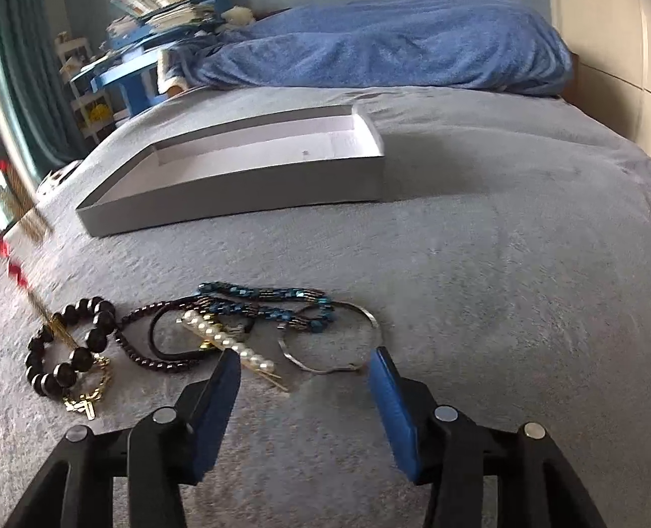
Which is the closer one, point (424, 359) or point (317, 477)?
point (317, 477)

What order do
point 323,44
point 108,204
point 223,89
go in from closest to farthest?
point 108,204 → point 323,44 → point 223,89

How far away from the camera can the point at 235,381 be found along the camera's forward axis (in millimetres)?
104

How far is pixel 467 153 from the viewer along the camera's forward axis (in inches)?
12.28

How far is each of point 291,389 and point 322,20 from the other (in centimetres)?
124.2

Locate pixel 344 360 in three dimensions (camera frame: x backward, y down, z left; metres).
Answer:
(-0.134, 0.043, -0.009)

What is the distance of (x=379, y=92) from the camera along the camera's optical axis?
632 mm

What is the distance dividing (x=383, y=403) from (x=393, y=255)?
0.353 feet

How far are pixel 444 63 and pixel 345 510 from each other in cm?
98.8

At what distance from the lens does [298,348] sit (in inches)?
5.56

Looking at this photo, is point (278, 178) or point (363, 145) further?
point (363, 145)

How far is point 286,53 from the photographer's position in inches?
33.06

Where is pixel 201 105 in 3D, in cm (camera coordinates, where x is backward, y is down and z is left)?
(-74.6, -45.6, 34.2)

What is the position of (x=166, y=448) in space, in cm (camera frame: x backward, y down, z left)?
(-5.8, 4.5, 3.8)

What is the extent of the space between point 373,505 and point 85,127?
7.983 feet

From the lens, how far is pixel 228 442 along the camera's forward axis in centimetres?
10.5

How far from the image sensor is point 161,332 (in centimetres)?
15.5

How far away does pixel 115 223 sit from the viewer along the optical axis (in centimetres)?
24.1

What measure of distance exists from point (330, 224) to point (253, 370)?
0.121 metres

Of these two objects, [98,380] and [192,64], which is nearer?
[98,380]

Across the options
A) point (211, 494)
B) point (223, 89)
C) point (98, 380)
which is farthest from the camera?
point (223, 89)

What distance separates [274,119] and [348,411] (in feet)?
1.177

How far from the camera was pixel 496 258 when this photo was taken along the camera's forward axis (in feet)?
0.575
